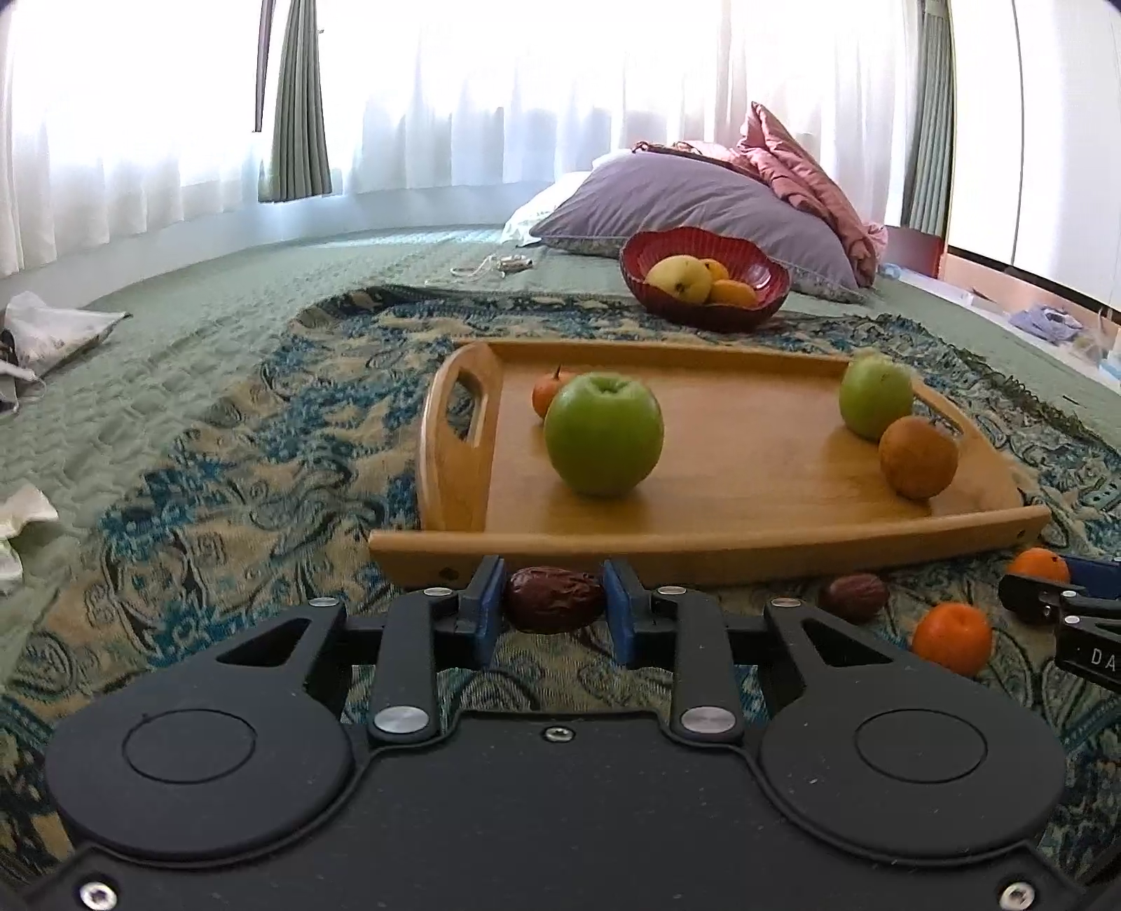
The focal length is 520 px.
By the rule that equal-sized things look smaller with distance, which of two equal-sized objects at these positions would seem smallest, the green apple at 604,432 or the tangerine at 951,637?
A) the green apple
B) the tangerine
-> A
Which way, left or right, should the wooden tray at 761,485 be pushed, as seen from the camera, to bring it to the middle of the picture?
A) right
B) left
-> B
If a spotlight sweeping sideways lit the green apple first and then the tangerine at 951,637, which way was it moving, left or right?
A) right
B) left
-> A
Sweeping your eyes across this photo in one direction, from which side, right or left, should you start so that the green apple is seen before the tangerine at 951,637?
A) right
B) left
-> B
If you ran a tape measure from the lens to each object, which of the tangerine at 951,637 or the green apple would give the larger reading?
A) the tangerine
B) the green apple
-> B
